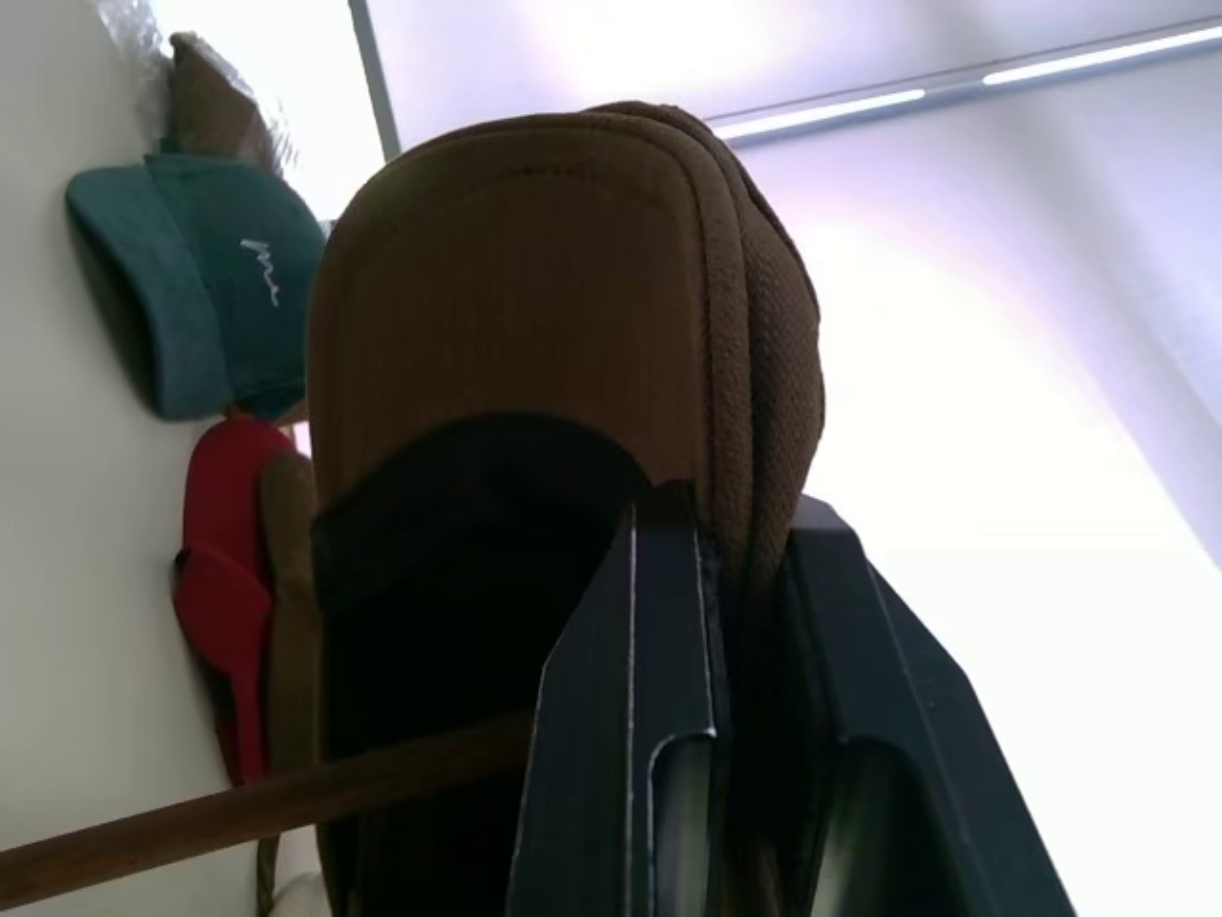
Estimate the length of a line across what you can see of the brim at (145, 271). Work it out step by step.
Real span ~ 15.6 cm
Edges: (102, 171), (208, 413)
Span in the image = sqrt((208 - 102)**2 + (413 - 171)**2) = 264 px
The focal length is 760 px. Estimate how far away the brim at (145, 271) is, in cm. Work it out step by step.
Distance = focal length * real span / span in the image = 760 * 15.6 / 264 = 44.9 cm
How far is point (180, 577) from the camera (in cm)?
44.7
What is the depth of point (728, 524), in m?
0.08
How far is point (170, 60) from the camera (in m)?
0.63
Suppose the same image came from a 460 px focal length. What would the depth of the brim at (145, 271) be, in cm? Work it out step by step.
Distance = focal length * real span / span in the image = 460 * 15.6 / 264 = 27.2 cm
